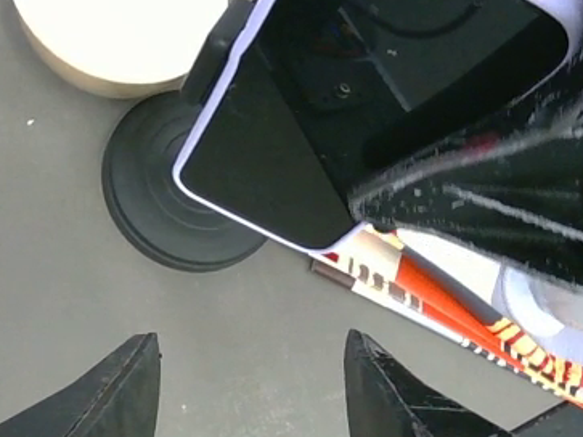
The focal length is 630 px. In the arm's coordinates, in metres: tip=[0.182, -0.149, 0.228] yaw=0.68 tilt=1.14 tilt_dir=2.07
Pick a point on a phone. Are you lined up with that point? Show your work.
Phone: pixel (395, 26)
Spot straight below the gripper: (111, 388)
Offset right in the picture ≈ 0.027 m
Offset up in the picture ≈ 0.077 m
Picture right, in the arm's axes = (cos(yaw), sin(yaw)) = (cos(0.68), sin(0.68)) = (0.778, 0.629)
Picture up, in the arm's axes = (-sin(yaw), cos(yaw)) = (-0.629, 0.778)
Move = offset right * picture right + offset up * picture up = 0.027 * (0.778, 0.629) + 0.077 * (-0.629, 0.778) = (-0.027, 0.077) m
New position = tip + move = (0.182, -0.149) + (-0.027, 0.077) = (0.155, -0.072) m
Distance to move = sqrt((-0.027)^2 + 0.077^2) = 0.082 m
Lined up (within 0.02 m)? 0.082 >= 0.02, so no
